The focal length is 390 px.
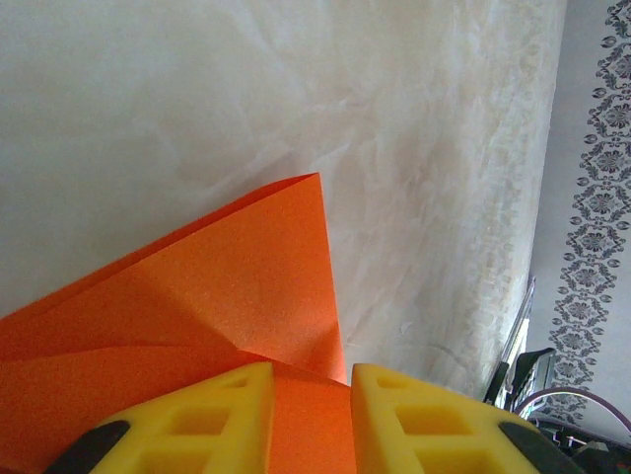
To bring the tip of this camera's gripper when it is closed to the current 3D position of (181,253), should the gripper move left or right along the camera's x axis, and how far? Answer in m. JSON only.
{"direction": "left", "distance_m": 0.025}

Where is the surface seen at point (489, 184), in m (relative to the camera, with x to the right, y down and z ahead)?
(0.129, -0.040, 0.276)

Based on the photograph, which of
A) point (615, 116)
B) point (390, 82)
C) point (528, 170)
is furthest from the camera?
point (615, 116)

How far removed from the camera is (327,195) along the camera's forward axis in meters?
0.113

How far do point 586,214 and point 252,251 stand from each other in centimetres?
62.9

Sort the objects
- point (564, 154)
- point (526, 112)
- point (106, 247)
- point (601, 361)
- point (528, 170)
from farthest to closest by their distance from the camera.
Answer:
point (601, 361)
point (564, 154)
point (528, 170)
point (526, 112)
point (106, 247)

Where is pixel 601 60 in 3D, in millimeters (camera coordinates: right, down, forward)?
(372, -228, 487)

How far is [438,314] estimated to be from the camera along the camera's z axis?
0.738 feet

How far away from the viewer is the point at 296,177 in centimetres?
10.0

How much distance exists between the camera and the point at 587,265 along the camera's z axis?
0.582 m

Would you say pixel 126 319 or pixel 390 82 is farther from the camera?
pixel 390 82

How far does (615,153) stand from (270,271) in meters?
0.606

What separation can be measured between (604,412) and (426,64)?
738mm

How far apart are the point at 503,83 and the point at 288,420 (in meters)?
0.258

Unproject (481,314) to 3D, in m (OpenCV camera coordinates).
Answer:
(0.148, 0.064, 0.331)

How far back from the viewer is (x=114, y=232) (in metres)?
0.065

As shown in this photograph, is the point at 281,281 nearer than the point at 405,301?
Yes

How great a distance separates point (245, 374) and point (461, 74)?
0.178 m

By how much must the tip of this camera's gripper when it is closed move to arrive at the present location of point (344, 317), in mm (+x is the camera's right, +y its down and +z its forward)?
(11, -8, 40)

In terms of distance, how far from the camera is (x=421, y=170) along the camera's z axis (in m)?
0.167

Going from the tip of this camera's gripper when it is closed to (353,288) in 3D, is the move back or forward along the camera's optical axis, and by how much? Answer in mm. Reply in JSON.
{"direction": "forward", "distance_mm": 42}

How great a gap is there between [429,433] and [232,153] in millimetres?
68

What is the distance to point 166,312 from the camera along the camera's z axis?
0.237 ft

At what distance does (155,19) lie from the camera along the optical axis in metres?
0.064

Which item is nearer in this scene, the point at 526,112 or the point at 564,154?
the point at 526,112

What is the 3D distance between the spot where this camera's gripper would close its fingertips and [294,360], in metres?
0.015

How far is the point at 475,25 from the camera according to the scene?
196mm
